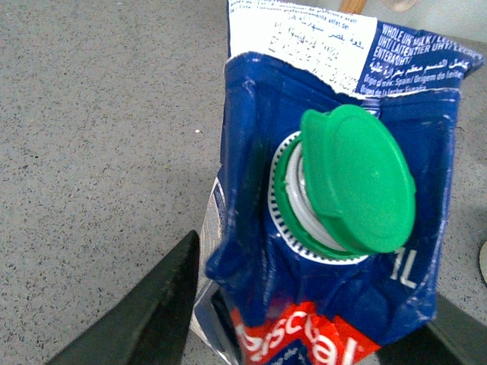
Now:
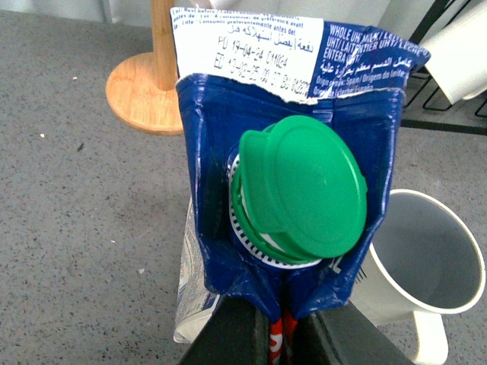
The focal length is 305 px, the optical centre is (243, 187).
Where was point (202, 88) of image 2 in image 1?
moved
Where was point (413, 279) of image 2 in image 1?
out of view
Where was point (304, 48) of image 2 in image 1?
moved
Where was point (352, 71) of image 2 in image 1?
moved
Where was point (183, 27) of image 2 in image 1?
moved
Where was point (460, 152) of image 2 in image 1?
out of view
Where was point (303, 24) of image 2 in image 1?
moved
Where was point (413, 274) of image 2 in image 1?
out of view
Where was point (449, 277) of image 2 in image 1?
out of view
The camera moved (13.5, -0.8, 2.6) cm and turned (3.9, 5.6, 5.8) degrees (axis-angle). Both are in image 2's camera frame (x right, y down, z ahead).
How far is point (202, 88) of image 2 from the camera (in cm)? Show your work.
Match in image 1: it moved, so can't triangulate
Depth by eye ≈ 7.1 cm
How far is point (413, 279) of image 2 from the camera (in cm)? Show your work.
Match in image 1: out of view, so can't triangulate
Depth by eye ≈ 24.6 cm
